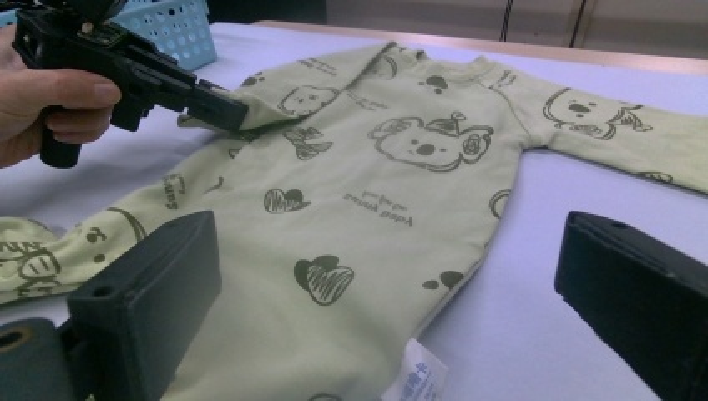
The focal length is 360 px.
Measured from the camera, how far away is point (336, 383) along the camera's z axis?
0.143 metres

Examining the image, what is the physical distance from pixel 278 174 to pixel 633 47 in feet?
4.705

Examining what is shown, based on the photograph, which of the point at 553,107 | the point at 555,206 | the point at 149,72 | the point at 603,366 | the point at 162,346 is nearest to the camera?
the point at 162,346

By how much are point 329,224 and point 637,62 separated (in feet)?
1.340

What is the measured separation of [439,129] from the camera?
0.932 feet

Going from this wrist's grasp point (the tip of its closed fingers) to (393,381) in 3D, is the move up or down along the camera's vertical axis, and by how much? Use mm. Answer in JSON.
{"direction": "down", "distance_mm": 62}

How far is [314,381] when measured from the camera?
141 mm

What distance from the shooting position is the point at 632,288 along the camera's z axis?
72 mm

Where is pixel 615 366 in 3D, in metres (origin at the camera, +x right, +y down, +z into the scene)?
(0.104, 0.067, 0.143)

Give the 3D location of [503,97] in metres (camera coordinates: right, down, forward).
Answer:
(0.125, -0.084, 0.301)

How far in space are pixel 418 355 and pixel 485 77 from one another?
0.287m

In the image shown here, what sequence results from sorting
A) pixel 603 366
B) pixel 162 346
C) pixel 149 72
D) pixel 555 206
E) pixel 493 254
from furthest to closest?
1. pixel 149 72
2. pixel 555 206
3. pixel 493 254
4. pixel 603 366
5. pixel 162 346

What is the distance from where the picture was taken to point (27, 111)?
0.222m

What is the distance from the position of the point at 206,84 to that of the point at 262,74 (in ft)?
0.306

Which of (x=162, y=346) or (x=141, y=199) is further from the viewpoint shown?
(x=141, y=199)

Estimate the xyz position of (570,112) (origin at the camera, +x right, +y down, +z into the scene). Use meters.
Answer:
(0.173, -0.069, 0.288)

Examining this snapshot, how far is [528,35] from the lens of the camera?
131.6 cm

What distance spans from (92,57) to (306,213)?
0.535ft

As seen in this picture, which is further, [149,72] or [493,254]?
[149,72]

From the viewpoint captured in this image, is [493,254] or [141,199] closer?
[493,254]

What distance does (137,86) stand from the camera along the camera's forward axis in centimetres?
24.0

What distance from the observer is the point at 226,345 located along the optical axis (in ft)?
0.509

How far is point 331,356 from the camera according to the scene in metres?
0.148

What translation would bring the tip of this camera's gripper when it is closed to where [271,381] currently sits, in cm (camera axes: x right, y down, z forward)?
(-4.0, 6.3, 2.5)

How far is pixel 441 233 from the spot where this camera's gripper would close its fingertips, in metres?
0.099

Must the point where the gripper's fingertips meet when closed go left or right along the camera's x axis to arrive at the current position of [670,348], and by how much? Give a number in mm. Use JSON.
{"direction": "right", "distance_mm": 49}

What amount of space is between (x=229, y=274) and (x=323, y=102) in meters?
0.194
